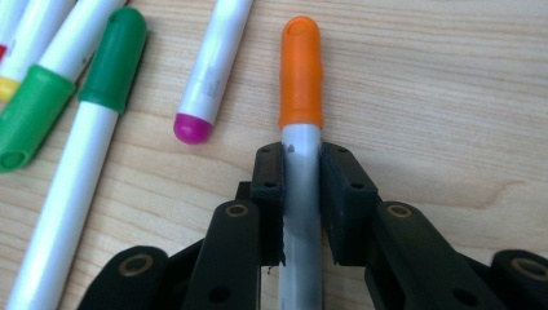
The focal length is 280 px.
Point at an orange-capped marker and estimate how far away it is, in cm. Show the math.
Location: (300, 71)
Endpoints: (281, 71), (322, 71)
Size in the image = 322 - 281 = 41 px
Real size ≈ 1.4 cm
Depth = focal length · real size / size in the image = 280 · 1.4 / 41 = 9.6 cm
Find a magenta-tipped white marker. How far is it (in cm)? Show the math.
Location: (213, 65)
Endpoints: (194, 64), (228, 74)
Size in the image = √((228 - 194)² + (74 - 64)²) = 35 px
Real size ≈ 1.4 cm
Depth = focal length · real size / size in the image = 280 · 1.4 / 35 = 11.2 cm
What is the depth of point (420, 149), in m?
0.112
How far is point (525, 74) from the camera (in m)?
0.114
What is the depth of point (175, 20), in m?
0.135
